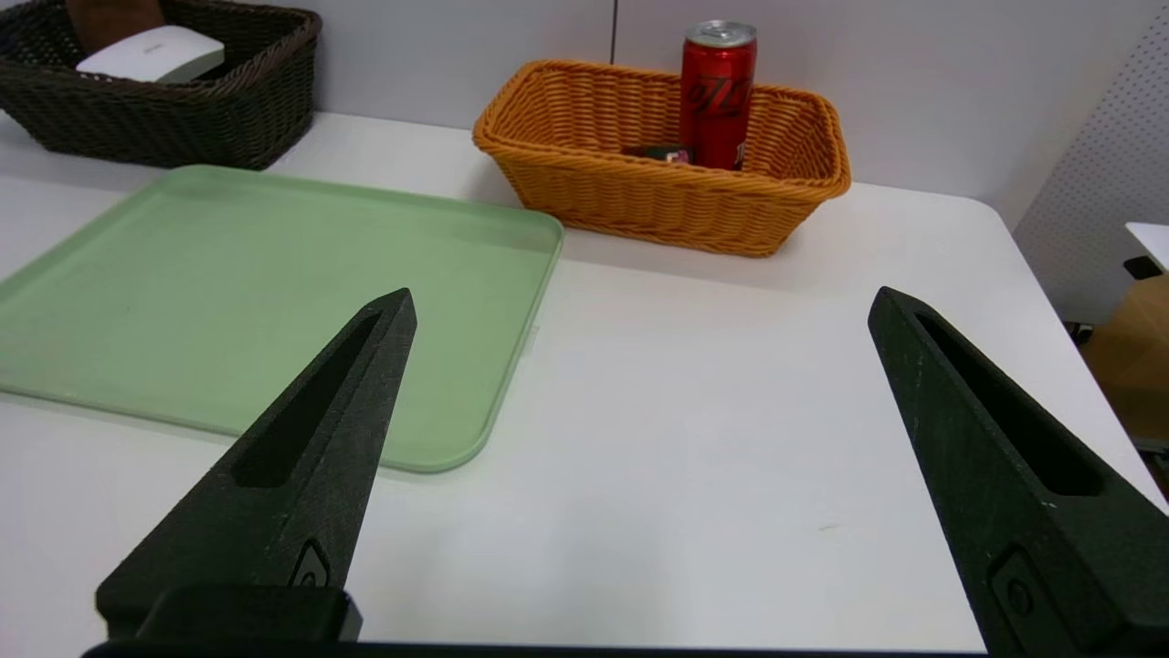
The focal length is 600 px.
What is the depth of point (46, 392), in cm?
35.7
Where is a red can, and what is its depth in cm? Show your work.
Location: (720, 39)
Opposite edges: (682, 89), (750, 97)
Apparent size = √((750 − 682)² + (97 − 89)²) = 68 px
Physical size ≈ 5.2 cm
Depth = focal length × physical size / apparent size = 600 × 5.2 / 68 = 45.9 cm
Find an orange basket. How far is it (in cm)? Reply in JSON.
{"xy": [573, 111], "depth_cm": 59.6}
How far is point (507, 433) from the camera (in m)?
0.359
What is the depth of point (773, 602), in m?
0.290
